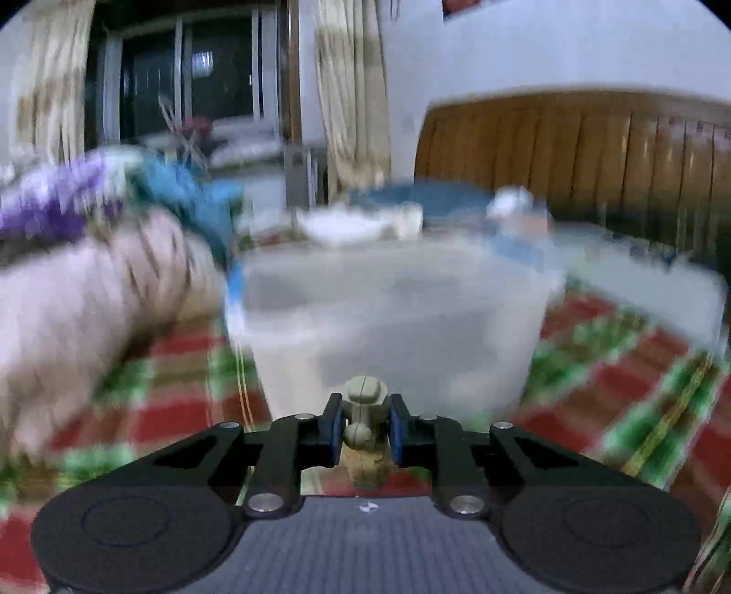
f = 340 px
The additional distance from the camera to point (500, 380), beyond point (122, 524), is 25 cm.
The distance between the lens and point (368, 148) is 198 cm.
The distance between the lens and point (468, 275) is 39 cm.
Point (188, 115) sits 199 cm from the camera.
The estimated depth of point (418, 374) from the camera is 25 cm.
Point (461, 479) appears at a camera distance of 7 cm.
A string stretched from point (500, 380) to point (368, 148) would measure 207 cm.
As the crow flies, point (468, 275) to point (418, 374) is 19 cm.
